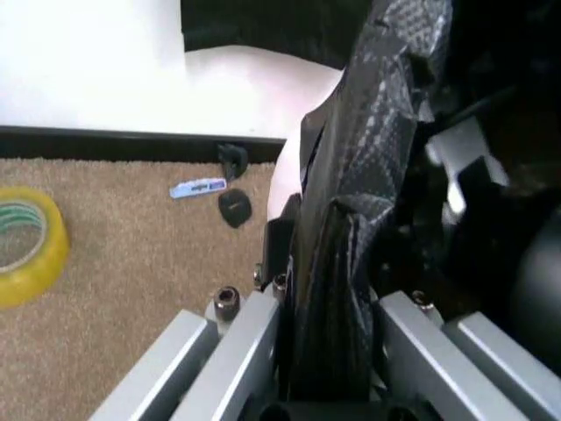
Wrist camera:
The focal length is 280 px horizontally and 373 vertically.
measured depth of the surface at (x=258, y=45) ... 43 cm
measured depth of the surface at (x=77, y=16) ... 36 cm
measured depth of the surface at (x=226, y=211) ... 55 cm
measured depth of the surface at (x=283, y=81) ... 51 cm
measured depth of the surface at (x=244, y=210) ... 56 cm
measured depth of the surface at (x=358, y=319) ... 7 cm
